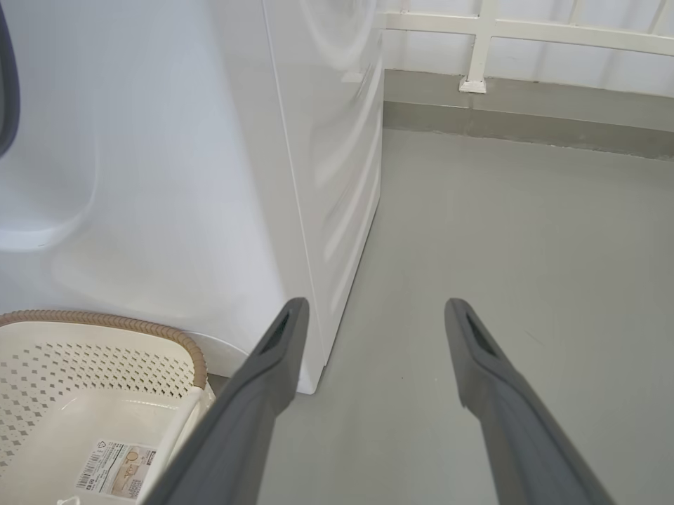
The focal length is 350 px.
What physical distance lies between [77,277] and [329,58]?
0.997 feet

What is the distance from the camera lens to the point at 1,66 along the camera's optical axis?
203 mm

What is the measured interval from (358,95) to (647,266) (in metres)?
0.56

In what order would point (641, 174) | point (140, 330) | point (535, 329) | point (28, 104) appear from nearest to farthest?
point (28, 104)
point (140, 330)
point (535, 329)
point (641, 174)

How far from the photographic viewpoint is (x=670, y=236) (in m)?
0.57

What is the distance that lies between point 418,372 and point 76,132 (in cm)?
41.7

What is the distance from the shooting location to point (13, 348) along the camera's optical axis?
0.40 metres

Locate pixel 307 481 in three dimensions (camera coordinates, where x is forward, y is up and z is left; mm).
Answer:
(367, -247, 32)

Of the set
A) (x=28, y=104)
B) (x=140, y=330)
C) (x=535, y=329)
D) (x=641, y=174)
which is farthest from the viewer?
(x=641, y=174)

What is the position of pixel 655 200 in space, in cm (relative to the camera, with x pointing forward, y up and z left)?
(64.5, 10.9, -66.1)

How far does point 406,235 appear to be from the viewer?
2.018 ft

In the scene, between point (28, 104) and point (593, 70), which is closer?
point (28, 104)

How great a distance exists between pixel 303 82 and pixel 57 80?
0.465ft

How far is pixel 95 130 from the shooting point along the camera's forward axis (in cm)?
19.5

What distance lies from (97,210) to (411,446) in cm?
37.8

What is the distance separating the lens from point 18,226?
32.5cm

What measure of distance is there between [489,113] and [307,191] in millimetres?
729

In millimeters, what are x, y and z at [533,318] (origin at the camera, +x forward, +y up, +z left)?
(481, -97, -290)

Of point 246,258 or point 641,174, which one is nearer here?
point 246,258

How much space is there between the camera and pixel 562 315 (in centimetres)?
48.1

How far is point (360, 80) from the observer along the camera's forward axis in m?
0.38

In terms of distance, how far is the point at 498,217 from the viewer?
25.07 inches

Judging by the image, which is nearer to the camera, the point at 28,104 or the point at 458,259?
the point at 28,104
